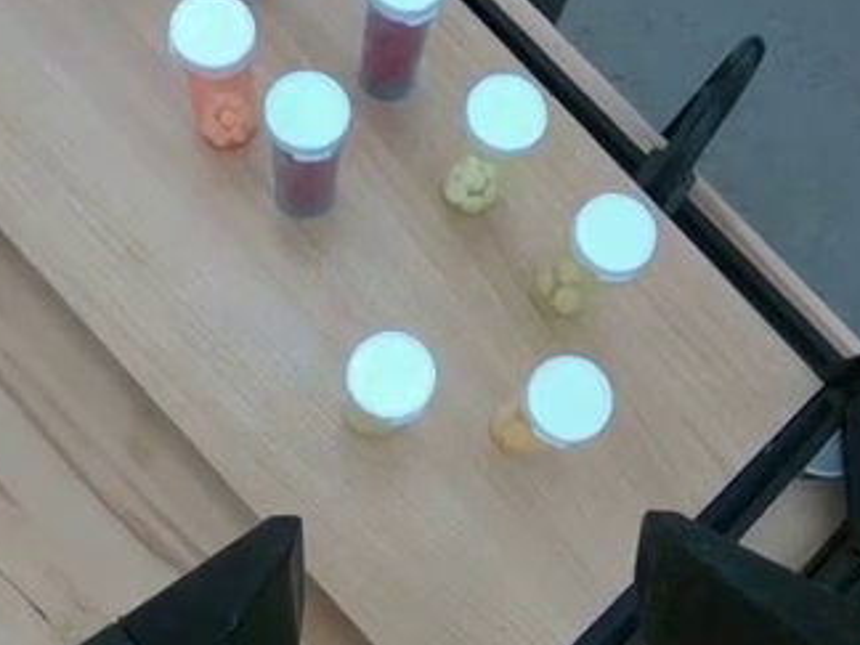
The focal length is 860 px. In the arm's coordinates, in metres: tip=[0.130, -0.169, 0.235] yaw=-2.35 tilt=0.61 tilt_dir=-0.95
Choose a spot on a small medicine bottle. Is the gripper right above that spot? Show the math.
Small medicine bottle: pixel (213, 30)
Spot straight below the gripper: (359, 595)
Gap right in the image ≈ -0.053 m
Gap up in the image ≈ 0.169 m
Image right, in the arm's axes = (cos(yaw), sin(yaw)) = (cos(-2.35), sin(-2.35)) = (-0.703, -0.711)
Image up, in the arm's axes = (-sin(yaw), cos(yaw)) = (0.711, -0.703)
Move = gap right * image right + gap up * image up = -0.053 * (-0.703, -0.711) + 0.169 * (0.711, -0.703) = (0.157, -0.081) m
Target = tip + move = (0.130, -0.169) + (0.157, -0.081) = (0.287, -0.250) m
Length of the move = sqrt(0.157^2 + (-0.081)^2) = 0.177 m
Lined up (within 0.02 m)? 0.177 >= 0.02, so no
